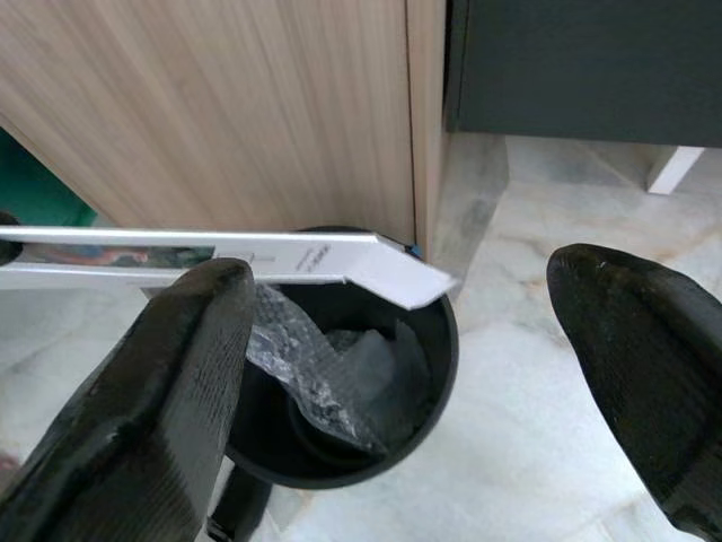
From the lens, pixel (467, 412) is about 70.6 centimeters away.
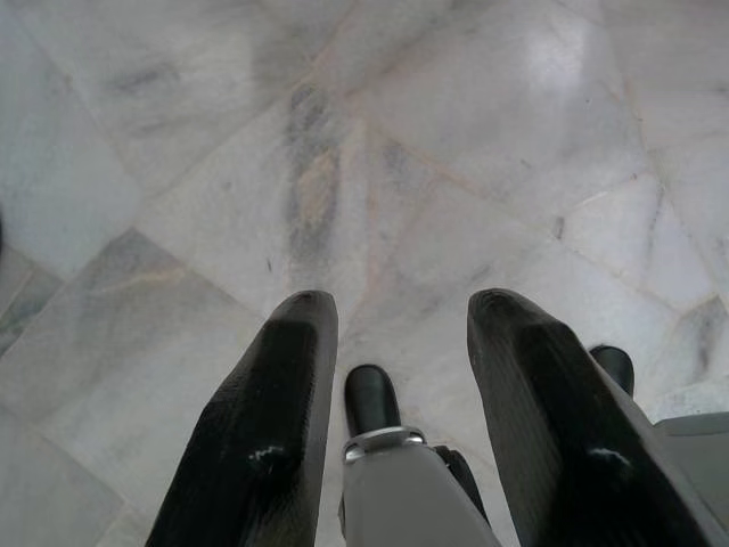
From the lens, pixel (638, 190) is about 65.9 centimeters away.
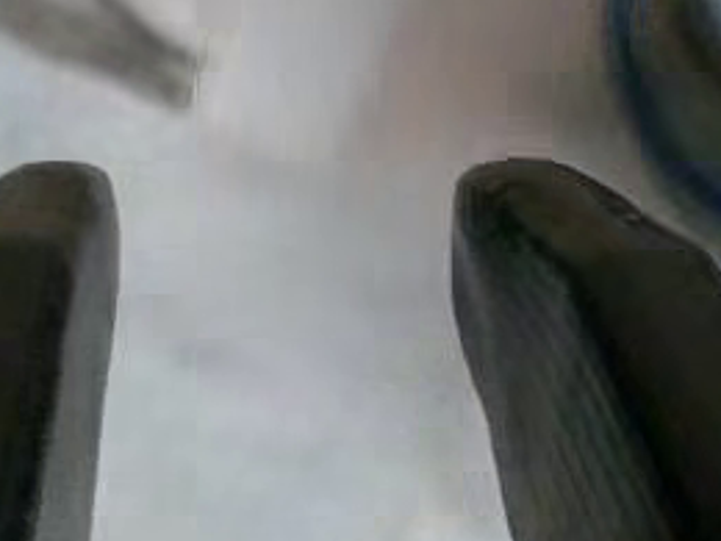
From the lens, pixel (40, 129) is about 73.1 centimeters away.
